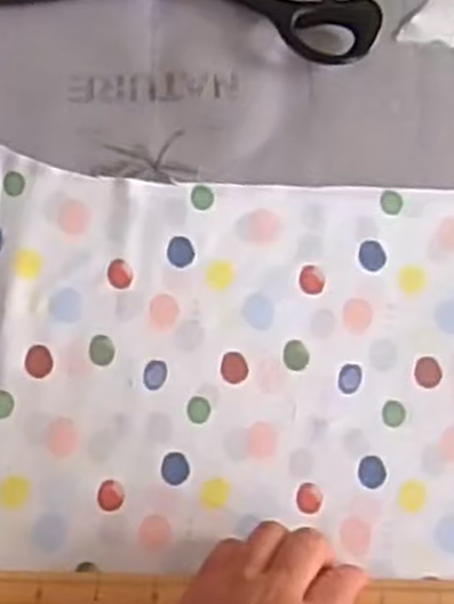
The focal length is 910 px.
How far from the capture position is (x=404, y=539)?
537mm

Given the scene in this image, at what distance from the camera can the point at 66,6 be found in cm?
61.8

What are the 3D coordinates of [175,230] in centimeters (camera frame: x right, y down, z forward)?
(-3.3, -4.4, 57.8)

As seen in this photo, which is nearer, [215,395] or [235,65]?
[215,395]

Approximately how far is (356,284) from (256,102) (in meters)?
0.136

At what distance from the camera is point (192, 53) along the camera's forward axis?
0.610m

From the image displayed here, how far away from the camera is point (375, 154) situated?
0.601 metres

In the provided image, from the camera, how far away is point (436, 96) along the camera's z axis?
0.617 metres

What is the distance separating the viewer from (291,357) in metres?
0.561

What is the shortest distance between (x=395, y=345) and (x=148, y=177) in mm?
189

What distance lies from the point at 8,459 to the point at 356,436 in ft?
0.695

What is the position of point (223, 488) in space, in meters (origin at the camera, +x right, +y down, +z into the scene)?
(-0.002, 0.112, 0.536)

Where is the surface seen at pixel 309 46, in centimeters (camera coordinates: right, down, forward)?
(5.3, -16.4, 61.1)

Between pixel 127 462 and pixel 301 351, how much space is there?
127 mm

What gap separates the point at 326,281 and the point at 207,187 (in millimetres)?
96

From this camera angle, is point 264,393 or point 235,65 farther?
point 235,65

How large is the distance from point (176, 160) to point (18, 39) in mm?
133

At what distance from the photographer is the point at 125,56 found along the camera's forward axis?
1.997 feet

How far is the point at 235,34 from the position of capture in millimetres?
616

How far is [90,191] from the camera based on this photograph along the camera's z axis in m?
0.581
